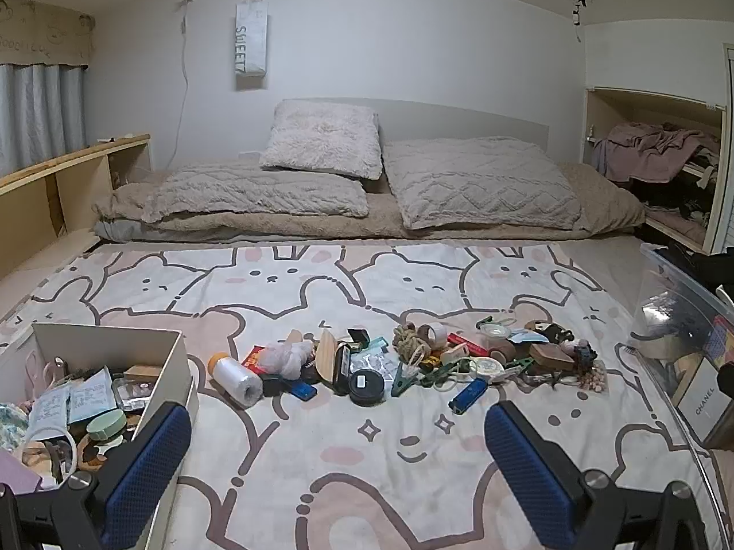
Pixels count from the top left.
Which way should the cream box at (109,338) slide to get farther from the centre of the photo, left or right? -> left
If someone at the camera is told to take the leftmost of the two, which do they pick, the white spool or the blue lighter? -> the white spool
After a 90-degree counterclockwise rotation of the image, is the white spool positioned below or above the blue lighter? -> below
